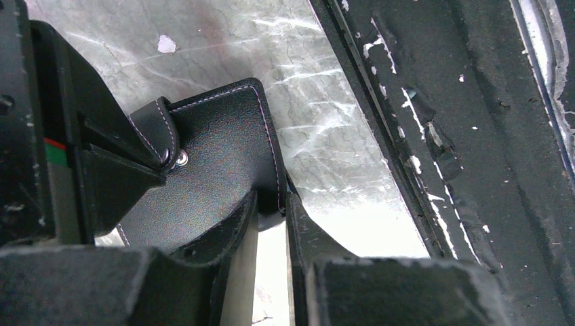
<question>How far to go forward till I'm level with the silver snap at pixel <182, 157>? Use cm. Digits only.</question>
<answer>1.6</answer>
